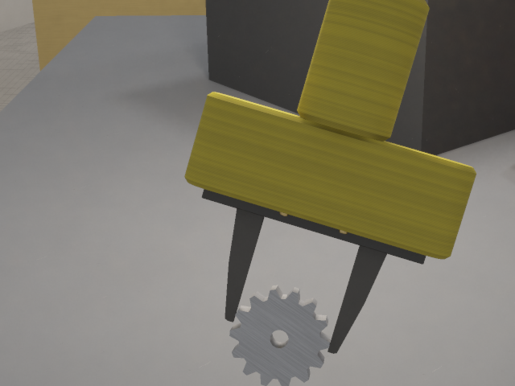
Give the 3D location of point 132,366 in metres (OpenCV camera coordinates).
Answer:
(-0.087, 0.121, 0.672)

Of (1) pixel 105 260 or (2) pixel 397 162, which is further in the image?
(1) pixel 105 260

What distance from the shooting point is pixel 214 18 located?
1269 mm

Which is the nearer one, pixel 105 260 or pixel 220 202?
pixel 220 202

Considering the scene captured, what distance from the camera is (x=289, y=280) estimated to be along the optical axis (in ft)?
2.570

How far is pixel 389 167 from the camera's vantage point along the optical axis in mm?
518

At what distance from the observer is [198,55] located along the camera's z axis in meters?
1.441

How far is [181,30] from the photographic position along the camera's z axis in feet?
5.217

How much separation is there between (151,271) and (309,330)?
0.286 metres

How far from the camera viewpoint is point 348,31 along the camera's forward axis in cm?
50.9

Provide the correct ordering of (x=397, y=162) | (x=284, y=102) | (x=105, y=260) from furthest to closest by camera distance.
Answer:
(x=284, y=102)
(x=105, y=260)
(x=397, y=162)

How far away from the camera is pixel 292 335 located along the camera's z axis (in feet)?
1.784

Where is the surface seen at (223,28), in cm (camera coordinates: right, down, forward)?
(-4.5, -21.5, 125.9)

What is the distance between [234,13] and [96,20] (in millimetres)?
517

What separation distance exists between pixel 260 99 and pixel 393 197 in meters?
0.726

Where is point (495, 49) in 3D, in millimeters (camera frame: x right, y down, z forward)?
(257, -155, 1040)

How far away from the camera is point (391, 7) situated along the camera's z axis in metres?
0.504

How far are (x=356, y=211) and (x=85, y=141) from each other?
0.637m

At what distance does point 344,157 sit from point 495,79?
586 mm

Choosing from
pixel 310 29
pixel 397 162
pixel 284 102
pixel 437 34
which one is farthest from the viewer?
pixel 284 102

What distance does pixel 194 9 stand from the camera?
2573 millimetres

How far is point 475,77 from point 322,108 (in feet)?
1.843
